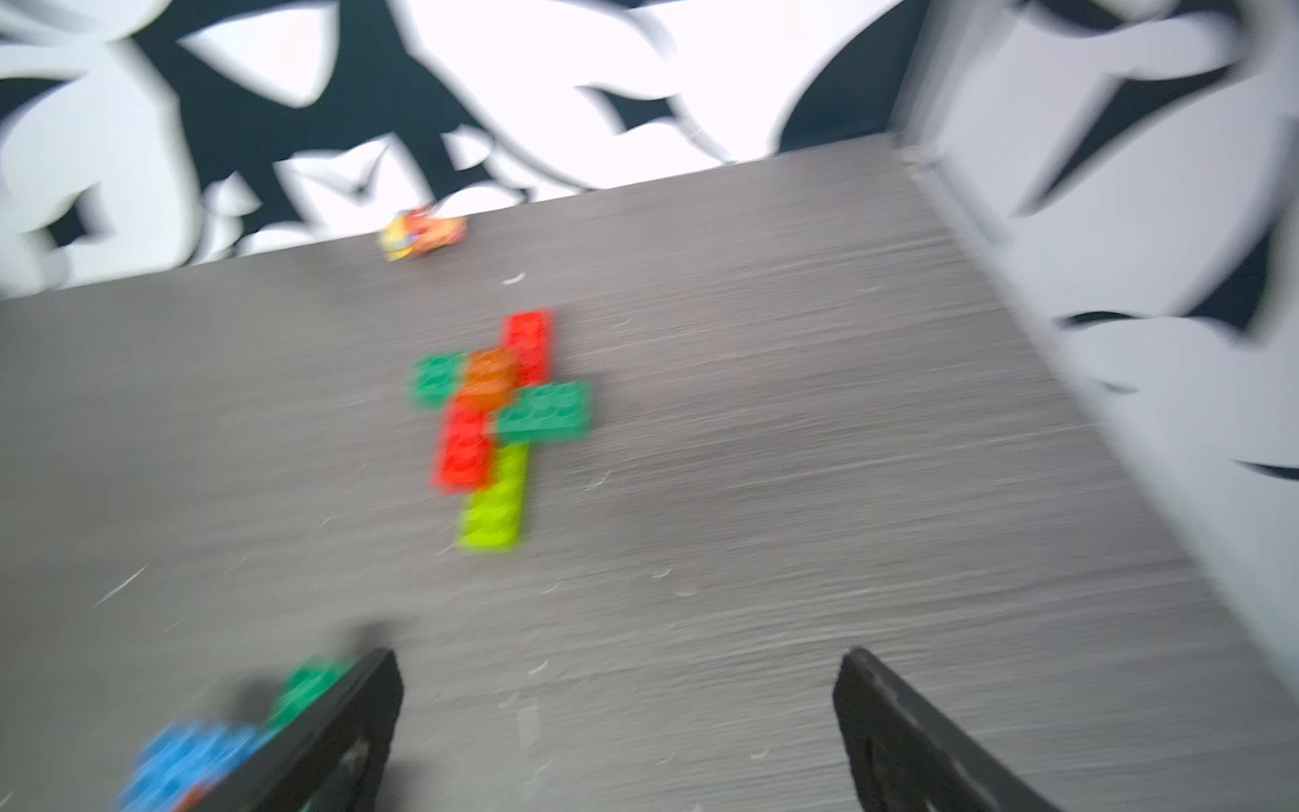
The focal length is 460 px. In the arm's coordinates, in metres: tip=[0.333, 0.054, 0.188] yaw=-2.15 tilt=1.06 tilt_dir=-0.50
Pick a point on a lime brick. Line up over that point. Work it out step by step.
Lime brick: pixel (494, 505)
Spot straight below the gripper: (677, 711)
Error right in the picture ≈ -0.110 m
Error up in the picture ≈ 0.105 m
Picture right, in the arm's axes = (cos(yaw), sin(yaw)) = (cos(-2.15), sin(-2.15)) = (-0.547, -0.837)
Picture up, in the arm's axes = (-sin(yaw), cos(yaw)) = (0.837, -0.547)
Move = error right × picture right + error up × picture up = -0.110 × (-0.547, -0.837) + 0.105 × (0.837, -0.547) = (0.148, 0.035) m
New position = tip + move = (0.333, 0.054) + (0.148, 0.035) = (0.481, 0.089) m
Length of the move = √(0.148² + 0.035²) = 0.152 m
Lined up before the move (within 0.02 m)? 0.152 ≥ 0.02, so no
